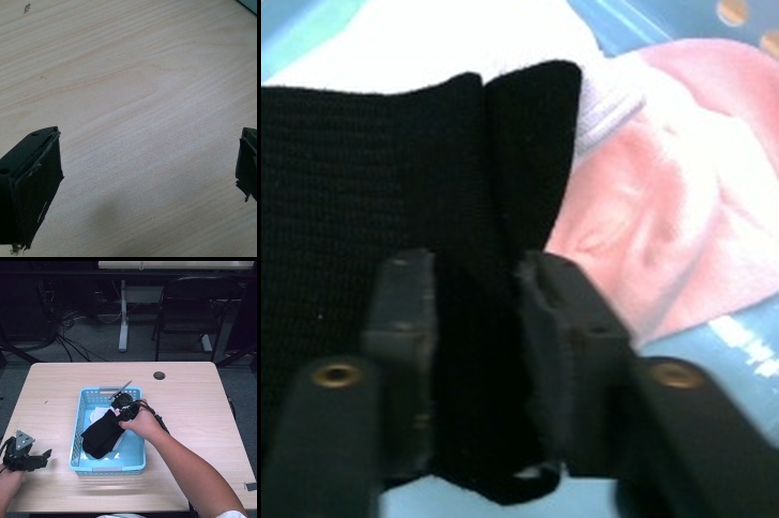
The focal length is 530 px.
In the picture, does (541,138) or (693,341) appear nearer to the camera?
(541,138)

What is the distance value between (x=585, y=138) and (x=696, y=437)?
0.067 meters

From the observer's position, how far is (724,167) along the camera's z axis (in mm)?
149

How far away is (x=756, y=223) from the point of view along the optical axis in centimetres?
15.0

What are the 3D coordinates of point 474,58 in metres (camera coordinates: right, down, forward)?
(-0.012, -0.052, 0.137)

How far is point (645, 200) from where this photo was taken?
14.8cm

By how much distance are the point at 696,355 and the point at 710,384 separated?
8.7cm

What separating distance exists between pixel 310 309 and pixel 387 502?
0.076 meters

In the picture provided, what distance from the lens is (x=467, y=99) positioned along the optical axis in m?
0.105

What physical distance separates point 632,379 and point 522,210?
4.6 centimetres

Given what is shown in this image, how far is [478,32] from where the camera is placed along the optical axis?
0.138 m

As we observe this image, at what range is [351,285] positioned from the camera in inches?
3.80

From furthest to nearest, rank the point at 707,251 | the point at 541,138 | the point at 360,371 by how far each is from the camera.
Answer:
the point at 707,251 → the point at 541,138 → the point at 360,371

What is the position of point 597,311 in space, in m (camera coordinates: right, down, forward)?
(0.011, 0.008, 0.083)

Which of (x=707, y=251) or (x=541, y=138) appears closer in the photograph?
(x=541, y=138)

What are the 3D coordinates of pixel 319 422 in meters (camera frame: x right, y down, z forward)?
(-0.023, 0.019, 0.058)

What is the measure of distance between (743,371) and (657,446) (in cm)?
10.2

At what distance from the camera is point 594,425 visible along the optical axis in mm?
78

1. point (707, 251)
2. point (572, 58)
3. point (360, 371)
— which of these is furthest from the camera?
point (707, 251)

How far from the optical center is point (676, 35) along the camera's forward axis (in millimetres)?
168

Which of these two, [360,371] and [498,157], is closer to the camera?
[360,371]

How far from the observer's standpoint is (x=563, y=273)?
0.313ft
